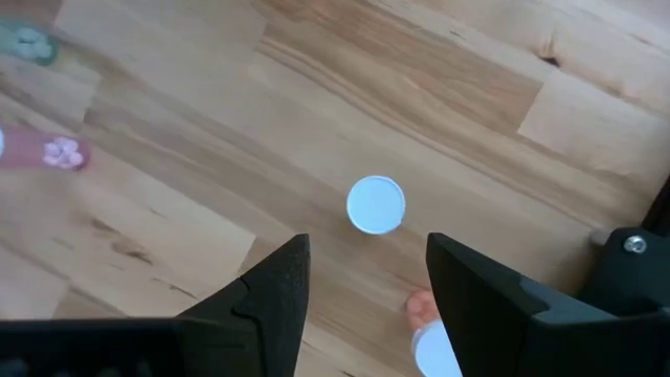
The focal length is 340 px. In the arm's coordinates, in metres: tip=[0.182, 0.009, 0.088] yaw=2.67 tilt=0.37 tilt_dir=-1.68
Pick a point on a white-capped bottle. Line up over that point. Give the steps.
White-capped bottle: at (376, 204)
Going straight down, the gripper lands at: (378, 228)
Gap right in the picture: about -0.001 m
Gap up in the picture: about 0.011 m
Picture right, in the arm's axes = (cos(yaw), sin(yaw)) = (cos(2.67), sin(2.67)) = (-0.891, 0.454)
Picture up, in the arm's axes = (-sin(yaw), cos(yaw)) = (-0.454, -0.891)
Move = gap right * picture right + gap up * picture up = -0.001 * (-0.891, 0.454) + 0.011 * (-0.454, -0.891) = (-0.004, -0.010) m
Target = tip + move = (0.182, 0.009) + (-0.004, -0.010) = (0.178, -0.001) m
Distance to move = sqrt((-0.004)^2 + (-0.010)^2) = 0.011 m
Lined up to begin with (within 0.02 m)? 0.011 < 0.02, so yes
